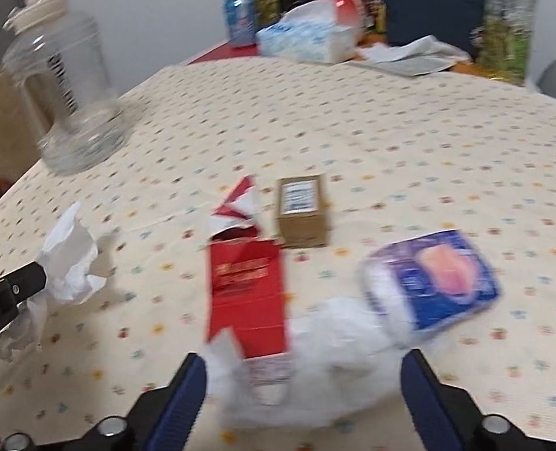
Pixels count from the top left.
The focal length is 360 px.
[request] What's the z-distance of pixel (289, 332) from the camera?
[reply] Judging by eye, pixel (289, 332) is 18.1 centimetres from the camera.
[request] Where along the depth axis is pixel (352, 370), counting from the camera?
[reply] Relative to the camera, pixel (352, 370) sits at a depth of 15.8 centimetres.
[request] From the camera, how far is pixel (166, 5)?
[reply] The distance from the camera to pixel (166, 5) is 97.8 centimetres.
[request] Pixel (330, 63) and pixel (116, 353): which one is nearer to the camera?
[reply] Checking pixel (330, 63) against pixel (116, 353), the one with less depth is pixel (116, 353).
